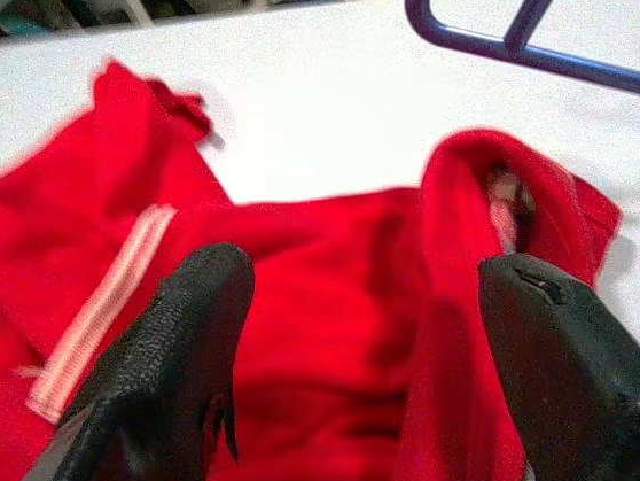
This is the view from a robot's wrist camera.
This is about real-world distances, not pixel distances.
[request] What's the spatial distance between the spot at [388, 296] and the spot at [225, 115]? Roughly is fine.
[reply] 0.21m.
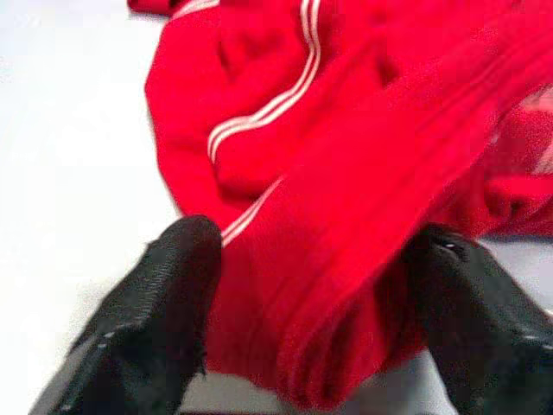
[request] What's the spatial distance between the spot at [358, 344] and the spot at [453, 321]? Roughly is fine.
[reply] 0.02m.
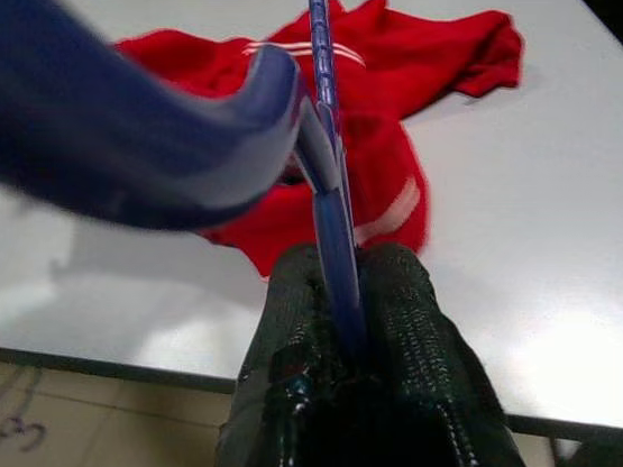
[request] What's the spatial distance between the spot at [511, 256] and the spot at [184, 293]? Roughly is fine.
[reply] 0.19m.
